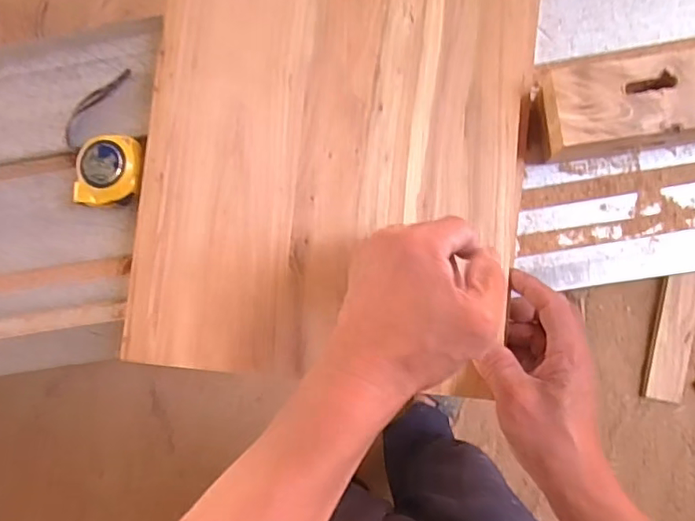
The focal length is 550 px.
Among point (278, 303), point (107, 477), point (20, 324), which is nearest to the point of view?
point (278, 303)

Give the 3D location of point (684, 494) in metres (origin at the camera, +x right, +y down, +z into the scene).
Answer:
(0.726, 0.504, 1.199)

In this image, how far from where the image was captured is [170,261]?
17.67 inches

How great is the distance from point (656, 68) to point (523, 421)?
27.1 centimetres

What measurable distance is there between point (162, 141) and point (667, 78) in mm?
391

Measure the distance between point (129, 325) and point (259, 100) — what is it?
209mm

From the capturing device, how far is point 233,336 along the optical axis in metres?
0.439

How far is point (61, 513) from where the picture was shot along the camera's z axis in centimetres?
134.4

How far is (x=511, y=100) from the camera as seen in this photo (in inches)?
17.01

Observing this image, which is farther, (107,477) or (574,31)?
(107,477)

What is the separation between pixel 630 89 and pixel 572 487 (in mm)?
284

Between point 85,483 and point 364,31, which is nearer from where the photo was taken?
point 364,31

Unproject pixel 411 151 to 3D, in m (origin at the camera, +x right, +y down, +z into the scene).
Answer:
(0.051, -0.087, 0.437)

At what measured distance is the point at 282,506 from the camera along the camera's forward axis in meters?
0.263

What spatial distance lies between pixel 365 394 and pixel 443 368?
4.6 centimetres

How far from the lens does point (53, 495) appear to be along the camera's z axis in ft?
4.411

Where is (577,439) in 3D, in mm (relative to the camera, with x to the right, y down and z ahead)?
(148, 115, 358)

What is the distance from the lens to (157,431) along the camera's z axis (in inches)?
52.35

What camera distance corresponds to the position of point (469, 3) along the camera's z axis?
0.440 m

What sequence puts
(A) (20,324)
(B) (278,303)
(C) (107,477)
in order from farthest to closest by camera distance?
(C) (107,477), (A) (20,324), (B) (278,303)

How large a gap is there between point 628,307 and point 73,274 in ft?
3.801

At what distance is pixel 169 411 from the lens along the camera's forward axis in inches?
52.17

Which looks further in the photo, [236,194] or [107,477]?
[107,477]
